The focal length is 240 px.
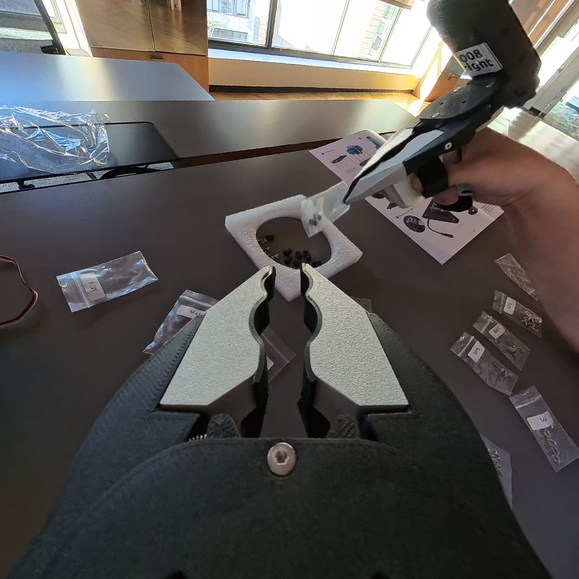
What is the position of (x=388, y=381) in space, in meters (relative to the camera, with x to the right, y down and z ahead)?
(0.028, 0.026, 0.070)

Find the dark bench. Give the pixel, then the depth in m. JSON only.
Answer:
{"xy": [156, 219], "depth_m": 0.255}

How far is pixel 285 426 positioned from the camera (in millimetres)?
178

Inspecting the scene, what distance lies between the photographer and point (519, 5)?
3.96m

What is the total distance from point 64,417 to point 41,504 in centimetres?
4.2

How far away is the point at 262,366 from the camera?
2.93 inches

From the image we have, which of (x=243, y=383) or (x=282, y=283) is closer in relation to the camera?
(x=243, y=383)

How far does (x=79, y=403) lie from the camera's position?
156mm

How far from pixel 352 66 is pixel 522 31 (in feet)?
16.36

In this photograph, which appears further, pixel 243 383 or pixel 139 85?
pixel 139 85

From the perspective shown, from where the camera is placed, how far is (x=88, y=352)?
0.17 metres

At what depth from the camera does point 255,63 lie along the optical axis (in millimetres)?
2857

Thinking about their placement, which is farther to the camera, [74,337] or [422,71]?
[422,71]

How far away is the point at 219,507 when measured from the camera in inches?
1.72

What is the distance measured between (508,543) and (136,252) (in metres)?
0.27

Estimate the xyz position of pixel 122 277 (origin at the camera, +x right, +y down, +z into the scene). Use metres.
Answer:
(-0.144, -0.010, 0.210)

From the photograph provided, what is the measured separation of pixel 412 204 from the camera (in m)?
0.27

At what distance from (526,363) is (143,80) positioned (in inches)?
71.14
